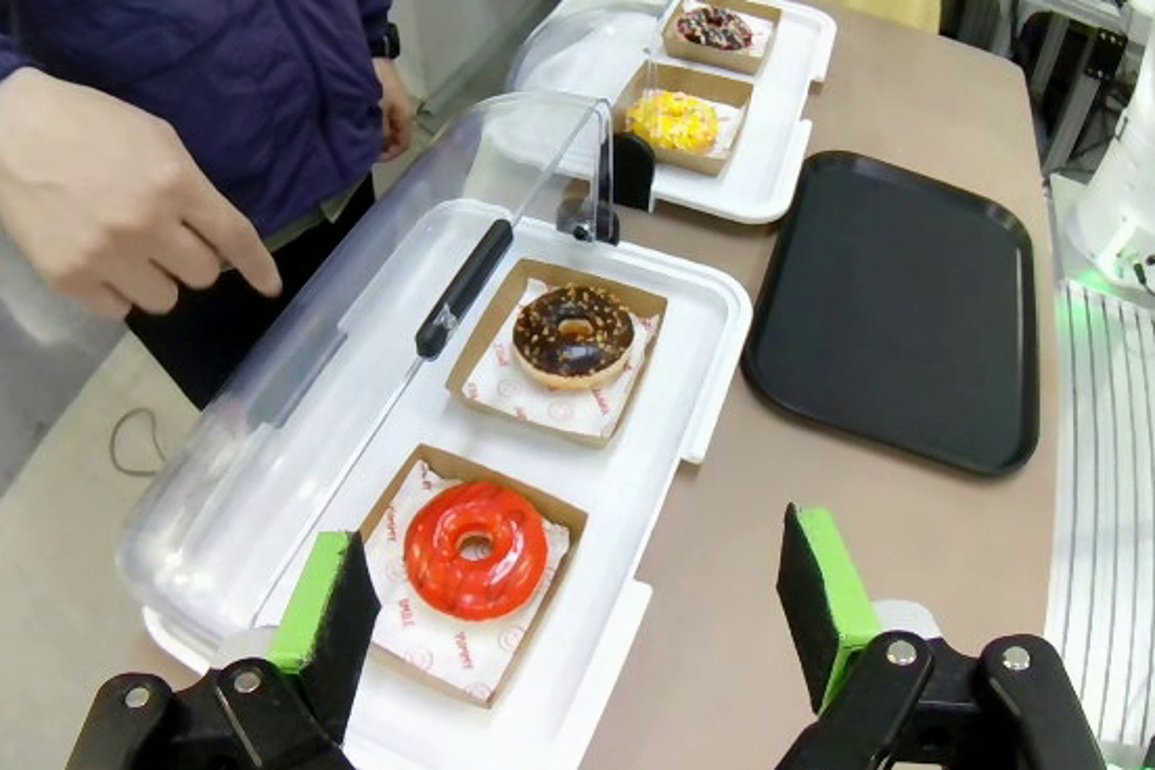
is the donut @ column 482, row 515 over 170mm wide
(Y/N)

N

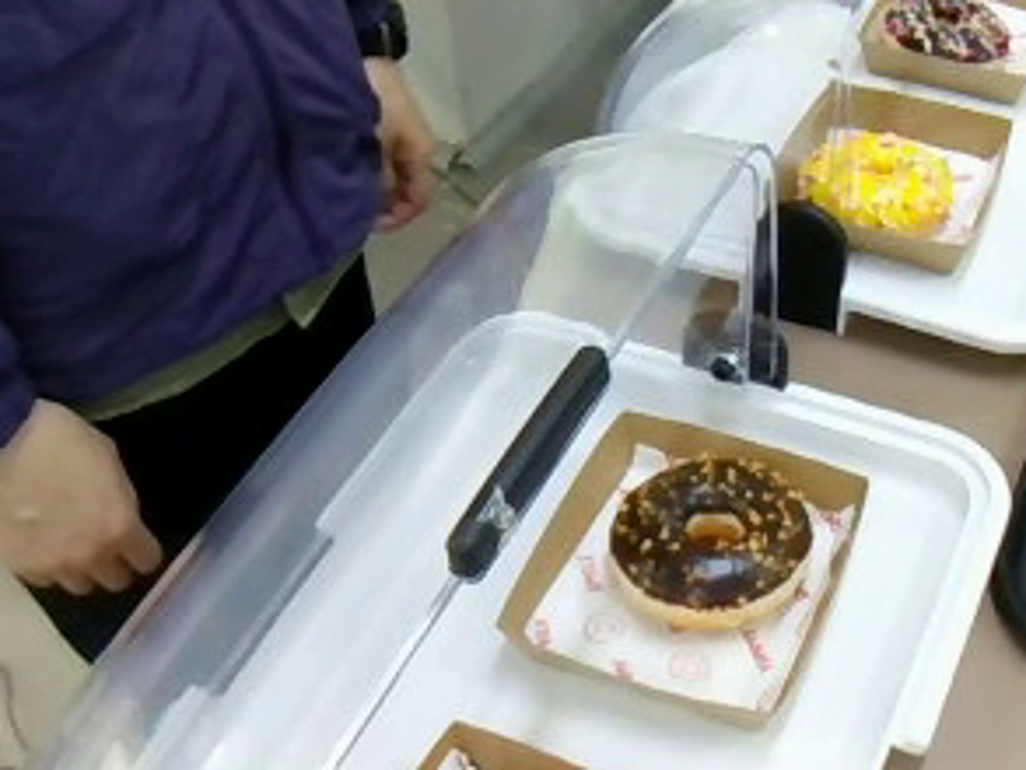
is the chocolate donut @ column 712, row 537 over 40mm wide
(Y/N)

Y

